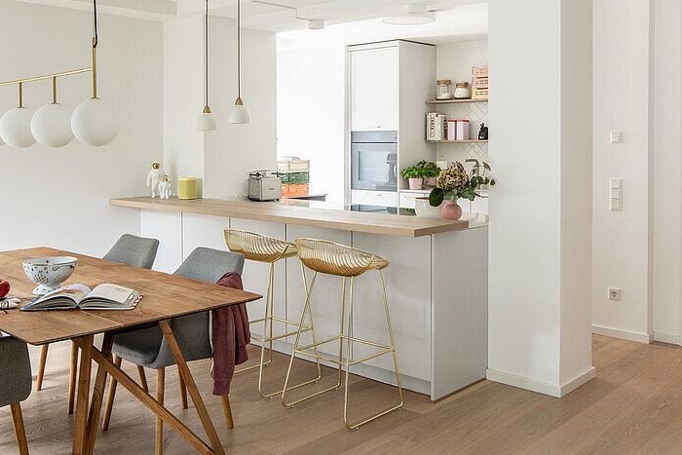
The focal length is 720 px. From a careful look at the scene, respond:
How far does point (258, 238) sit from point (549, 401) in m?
1.76

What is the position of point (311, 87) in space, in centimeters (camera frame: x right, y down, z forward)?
(-32, -152, 779)

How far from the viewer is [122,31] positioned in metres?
5.45

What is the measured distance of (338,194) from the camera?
7.62m

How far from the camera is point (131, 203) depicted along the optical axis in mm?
5370

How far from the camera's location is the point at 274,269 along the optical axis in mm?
4626

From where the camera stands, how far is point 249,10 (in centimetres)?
518

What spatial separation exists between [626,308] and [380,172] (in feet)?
9.39

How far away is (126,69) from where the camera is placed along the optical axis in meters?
5.50

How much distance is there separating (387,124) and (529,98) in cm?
319

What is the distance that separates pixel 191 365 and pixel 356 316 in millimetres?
1101

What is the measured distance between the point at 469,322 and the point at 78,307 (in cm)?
214

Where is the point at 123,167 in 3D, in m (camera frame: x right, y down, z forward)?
(-1.71, -0.47, 5.60)

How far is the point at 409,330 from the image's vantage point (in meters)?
3.93

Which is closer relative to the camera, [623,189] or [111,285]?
[111,285]

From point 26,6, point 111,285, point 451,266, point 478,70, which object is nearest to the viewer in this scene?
point 111,285

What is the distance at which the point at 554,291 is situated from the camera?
12.7 ft

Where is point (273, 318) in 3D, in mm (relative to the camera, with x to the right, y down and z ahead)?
(-417, 554, 4433)

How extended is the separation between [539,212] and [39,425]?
276 centimetres

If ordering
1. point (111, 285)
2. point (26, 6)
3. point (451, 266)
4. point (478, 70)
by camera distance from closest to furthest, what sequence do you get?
point (111, 285) < point (451, 266) < point (26, 6) < point (478, 70)

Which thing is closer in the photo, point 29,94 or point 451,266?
point 451,266

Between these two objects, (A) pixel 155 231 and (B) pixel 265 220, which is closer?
(B) pixel 265 220

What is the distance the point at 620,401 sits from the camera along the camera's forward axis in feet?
12.6
